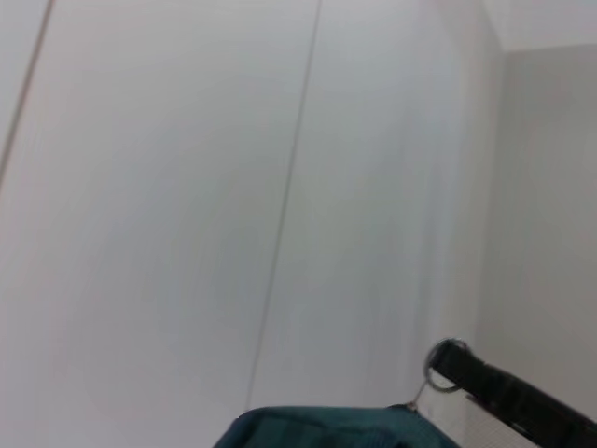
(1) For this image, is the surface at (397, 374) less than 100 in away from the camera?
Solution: Yes
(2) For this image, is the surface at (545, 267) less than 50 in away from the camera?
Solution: No
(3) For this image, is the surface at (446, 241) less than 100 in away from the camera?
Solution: Yes
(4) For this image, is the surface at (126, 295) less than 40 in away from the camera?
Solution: Yes
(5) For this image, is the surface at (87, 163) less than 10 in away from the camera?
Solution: No
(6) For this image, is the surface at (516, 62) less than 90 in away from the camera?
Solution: Yes
